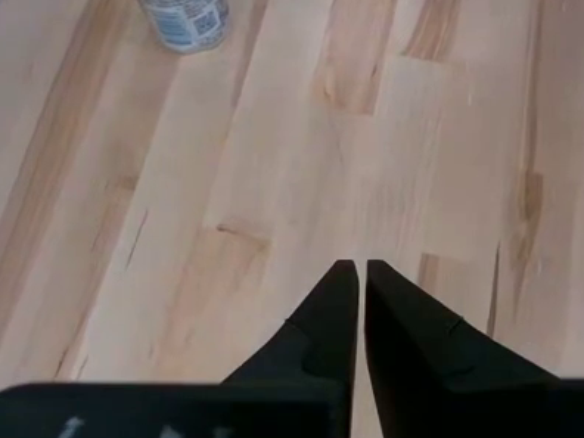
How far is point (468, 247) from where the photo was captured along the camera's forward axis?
27.7 cm

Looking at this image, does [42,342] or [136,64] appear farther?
[136,64]

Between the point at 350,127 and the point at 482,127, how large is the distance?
0.277 feet

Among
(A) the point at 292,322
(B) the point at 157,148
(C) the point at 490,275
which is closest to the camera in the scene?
(A) the point at 292,322

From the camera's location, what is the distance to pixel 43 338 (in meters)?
0.28

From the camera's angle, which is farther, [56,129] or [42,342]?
[56,129]

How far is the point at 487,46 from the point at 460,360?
30.3cm

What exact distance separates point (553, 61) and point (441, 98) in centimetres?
8.2

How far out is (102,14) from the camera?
334mm

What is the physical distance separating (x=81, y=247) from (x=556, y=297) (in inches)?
10.97

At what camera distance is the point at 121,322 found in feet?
0.92

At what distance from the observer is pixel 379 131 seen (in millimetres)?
299

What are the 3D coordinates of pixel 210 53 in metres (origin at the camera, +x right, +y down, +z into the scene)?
(-0.054, -0.111, 0.320)

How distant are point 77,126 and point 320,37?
0.17m

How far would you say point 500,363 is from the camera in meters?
0.06

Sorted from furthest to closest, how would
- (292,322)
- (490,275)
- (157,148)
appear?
(157,148) → (490,275) → (292,322)

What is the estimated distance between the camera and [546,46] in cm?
30.7

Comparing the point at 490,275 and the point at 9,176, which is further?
the point at 9,176

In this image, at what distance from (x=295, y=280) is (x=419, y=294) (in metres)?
0.20

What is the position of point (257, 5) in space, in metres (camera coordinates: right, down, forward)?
(-0.023, -0.148, 0.328)

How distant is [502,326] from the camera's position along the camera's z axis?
0.26m

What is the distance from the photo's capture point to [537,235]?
0.28m

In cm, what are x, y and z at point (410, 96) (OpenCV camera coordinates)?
(7.7, -7.9, 30.4)
